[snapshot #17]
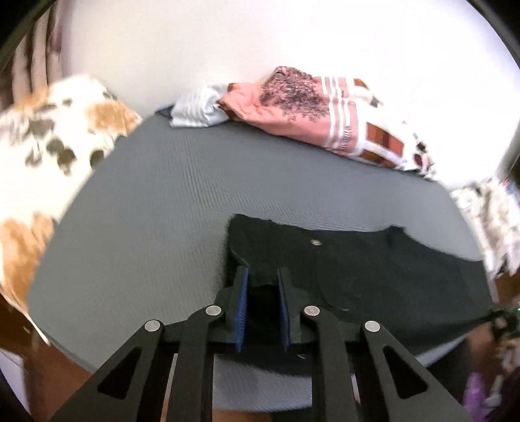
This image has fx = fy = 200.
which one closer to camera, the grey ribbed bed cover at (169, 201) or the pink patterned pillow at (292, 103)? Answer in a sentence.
Comparing the grey ribbed bed cover at (169, 201) and the pink patterned pillow at (292, 103), the smaller distance from the camera belongs to the grey ribbed bed cover.
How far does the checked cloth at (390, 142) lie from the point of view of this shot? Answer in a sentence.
In camera coordinates, the checked cloth at (390, 142) has a depth of 0.441 m.
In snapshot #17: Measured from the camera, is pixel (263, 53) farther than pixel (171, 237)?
Yes.
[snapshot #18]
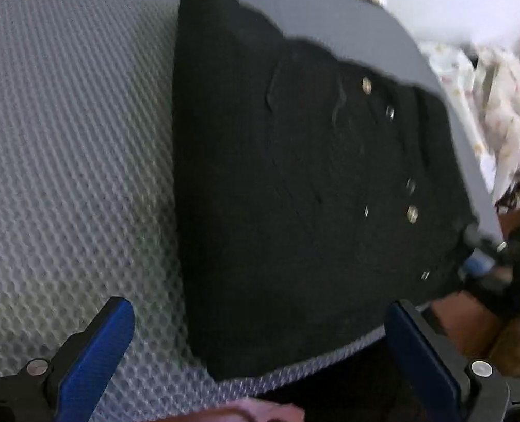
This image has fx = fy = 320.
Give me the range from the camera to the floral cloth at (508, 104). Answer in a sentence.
The distance from the camera to the floral cloth at (508, 104) comes out to 0.723 m.
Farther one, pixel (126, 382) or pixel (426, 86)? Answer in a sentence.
As for pixel (126, 382) and pixel (426, 86), the farther away is pixel (426, 86).
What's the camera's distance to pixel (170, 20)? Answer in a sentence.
Relative to the camera, pixel (170, 20) sits at a depth of 0.214 m.
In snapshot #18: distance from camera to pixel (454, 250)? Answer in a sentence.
Along the camera's viewing axis, pixel (454, 250) is 0.257 m out.
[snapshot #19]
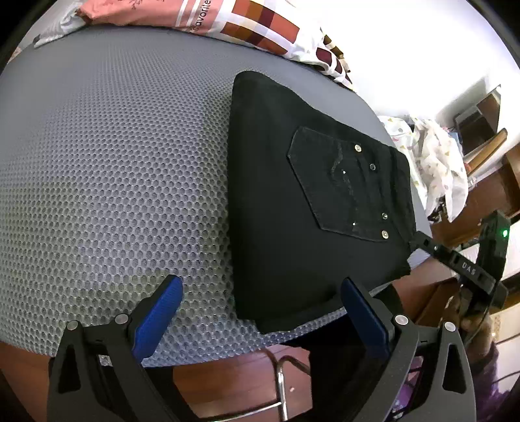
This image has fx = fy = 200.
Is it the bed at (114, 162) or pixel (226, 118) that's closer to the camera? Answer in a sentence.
Between the bed at (114, 162) and pixel (226, 118), the one closer to the camera is the bed at (114, 162).
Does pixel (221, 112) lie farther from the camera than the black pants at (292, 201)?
Yes.
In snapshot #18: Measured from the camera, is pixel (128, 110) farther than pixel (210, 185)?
Yes.
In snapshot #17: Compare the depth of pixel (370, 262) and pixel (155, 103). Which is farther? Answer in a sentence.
Of pixel (370, 262) and pixel (155, 103), the one sitting further away is pixel (155, 103).
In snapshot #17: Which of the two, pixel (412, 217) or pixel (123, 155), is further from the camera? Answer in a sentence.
Between pixel (412, 217) and pixel (123, 155), the one lying at greater depth is pixel (412, 217).
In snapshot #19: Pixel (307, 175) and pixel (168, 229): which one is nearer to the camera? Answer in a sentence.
Between pixel (307, 175) and pixel (168, 229), the one more in the foreground is pixel (168, 229).
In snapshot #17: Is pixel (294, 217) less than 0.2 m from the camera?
No.
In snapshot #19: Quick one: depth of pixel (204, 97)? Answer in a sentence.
Pixel (204, 97) has a depth from the camera of 0.198 m.
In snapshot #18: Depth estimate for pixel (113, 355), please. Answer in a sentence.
The depth of pixel (113, 355) is 0.091 m.
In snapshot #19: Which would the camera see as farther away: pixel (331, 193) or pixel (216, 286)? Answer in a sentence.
Between pixel (331, 193) and pixel (216, 286), the one lying at greater depth is pixel (331, 193).
